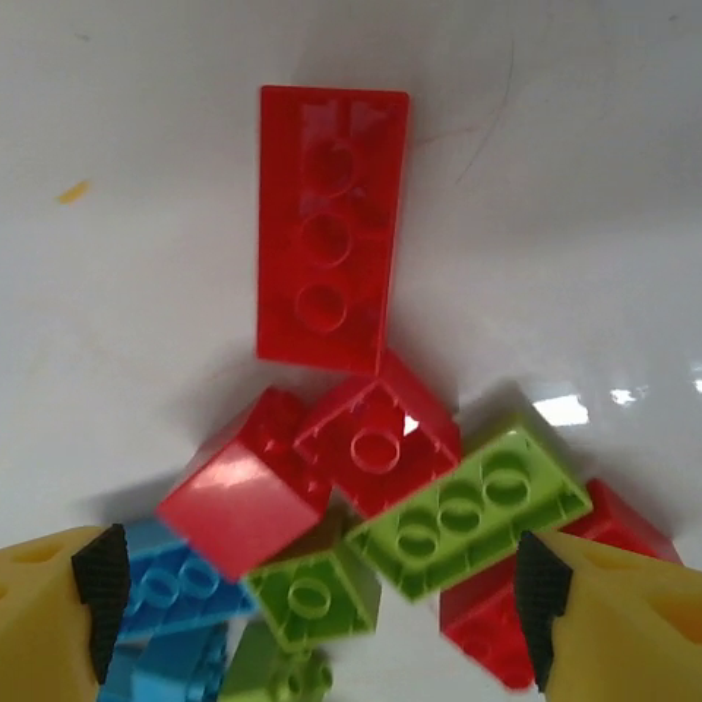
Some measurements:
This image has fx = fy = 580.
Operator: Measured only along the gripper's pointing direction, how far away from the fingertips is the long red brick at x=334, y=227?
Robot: 6 cm
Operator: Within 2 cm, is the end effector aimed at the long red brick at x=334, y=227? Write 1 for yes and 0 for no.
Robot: 0
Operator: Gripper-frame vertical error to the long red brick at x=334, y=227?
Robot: up by 4 cm
